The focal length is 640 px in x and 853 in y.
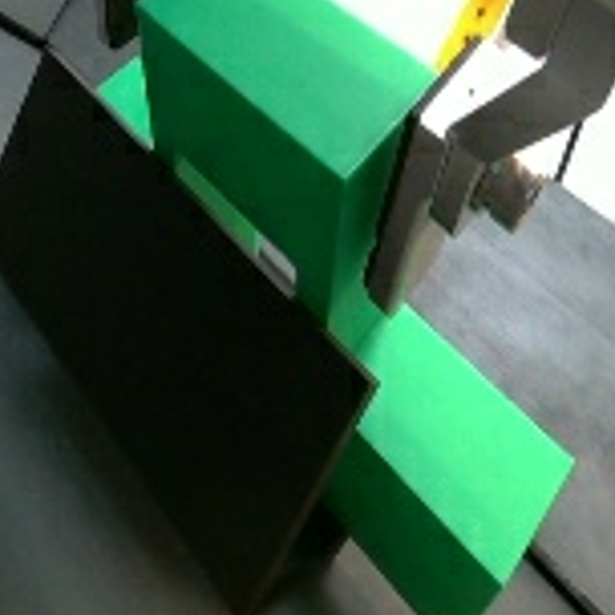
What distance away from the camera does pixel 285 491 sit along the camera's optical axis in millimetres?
138

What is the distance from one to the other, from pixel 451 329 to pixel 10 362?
29.3 cm

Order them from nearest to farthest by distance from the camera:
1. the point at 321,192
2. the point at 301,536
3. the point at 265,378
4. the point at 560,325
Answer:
the point at 321,192 → the point at 265,378 → the point at 301,536 → the point at 560,325

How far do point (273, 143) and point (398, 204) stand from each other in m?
0.025

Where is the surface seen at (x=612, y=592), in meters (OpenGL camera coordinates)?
(0.143, -0.101, -0.332)

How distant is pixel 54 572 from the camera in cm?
11.1

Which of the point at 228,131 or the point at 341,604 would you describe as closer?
the point at 228,131

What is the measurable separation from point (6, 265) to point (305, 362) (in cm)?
9.6

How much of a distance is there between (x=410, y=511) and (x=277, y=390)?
0.132ft

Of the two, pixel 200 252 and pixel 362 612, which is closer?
pixel 200 252

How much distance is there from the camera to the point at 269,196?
0.129m

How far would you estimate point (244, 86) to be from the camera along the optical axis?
0.405 ft

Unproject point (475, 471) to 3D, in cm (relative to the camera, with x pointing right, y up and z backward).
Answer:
(3.8, -2.8, -15.3)

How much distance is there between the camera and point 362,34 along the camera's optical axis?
13.3cm

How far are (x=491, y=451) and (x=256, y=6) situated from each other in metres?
0.093

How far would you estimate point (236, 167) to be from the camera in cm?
13.1

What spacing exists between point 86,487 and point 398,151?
8.4 centimetres

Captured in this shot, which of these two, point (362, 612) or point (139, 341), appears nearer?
point (139, 341)

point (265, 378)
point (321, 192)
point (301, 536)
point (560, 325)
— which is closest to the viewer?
point (321, 192)

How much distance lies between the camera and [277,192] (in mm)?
127

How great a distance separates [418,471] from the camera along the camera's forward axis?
0.499 feet

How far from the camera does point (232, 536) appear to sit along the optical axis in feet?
0.466

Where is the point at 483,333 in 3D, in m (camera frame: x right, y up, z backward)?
(0.103, -0.011, -0.396)
